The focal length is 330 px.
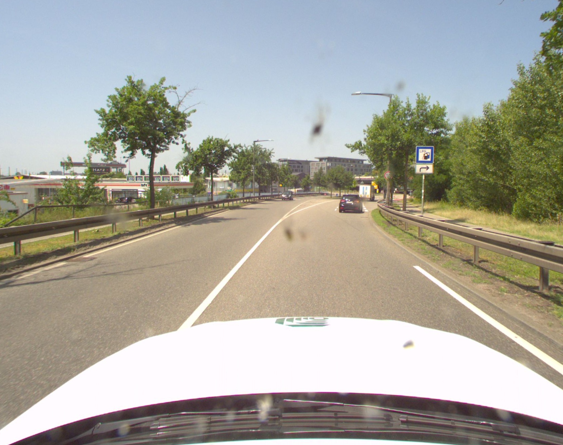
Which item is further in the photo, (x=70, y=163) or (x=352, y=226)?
(x=70, y=163)

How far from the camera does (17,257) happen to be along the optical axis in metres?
7.39

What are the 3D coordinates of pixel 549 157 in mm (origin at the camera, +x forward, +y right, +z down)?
(12071, 10432, -2494)

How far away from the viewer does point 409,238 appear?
33.2 feet

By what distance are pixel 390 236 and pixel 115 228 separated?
34.6ft

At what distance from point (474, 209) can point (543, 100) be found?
10269 mm

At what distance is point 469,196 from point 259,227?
16575mm

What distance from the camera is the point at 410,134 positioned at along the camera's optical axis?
14194mm

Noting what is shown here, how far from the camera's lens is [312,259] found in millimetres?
7769

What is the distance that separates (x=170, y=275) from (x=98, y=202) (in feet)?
48.9

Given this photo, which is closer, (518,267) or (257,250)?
(518,267)

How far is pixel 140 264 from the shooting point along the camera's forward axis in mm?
7527

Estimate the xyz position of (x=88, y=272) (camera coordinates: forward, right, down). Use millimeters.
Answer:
(6718, -3757, 942)

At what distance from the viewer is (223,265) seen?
716 centimetres

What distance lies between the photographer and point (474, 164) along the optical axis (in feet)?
61.4

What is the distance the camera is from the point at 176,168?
26091mm

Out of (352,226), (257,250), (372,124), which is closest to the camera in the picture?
(257,250)

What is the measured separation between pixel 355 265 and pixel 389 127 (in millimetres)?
9274

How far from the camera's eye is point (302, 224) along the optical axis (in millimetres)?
16197

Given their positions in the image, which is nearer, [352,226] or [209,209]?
[352,226]

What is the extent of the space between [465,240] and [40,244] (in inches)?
430

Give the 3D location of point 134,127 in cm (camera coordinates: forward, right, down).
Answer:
(1338, -598, -385)

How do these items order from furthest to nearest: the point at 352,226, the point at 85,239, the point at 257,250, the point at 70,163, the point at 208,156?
the point at 208,156
the point at 70,163
the point at 352,226
the point at 85,239
the point at 257,250
